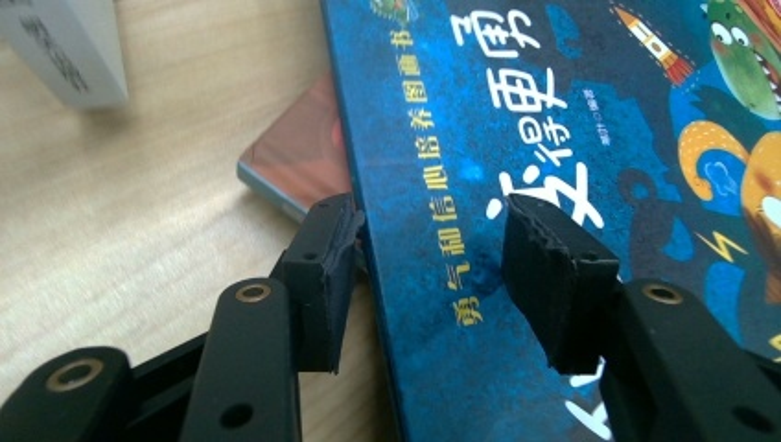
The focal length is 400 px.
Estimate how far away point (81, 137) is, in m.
0.11
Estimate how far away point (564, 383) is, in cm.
10.4
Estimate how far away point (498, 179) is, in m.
0.12
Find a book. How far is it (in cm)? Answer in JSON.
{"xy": [291, 166], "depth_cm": 10.9}
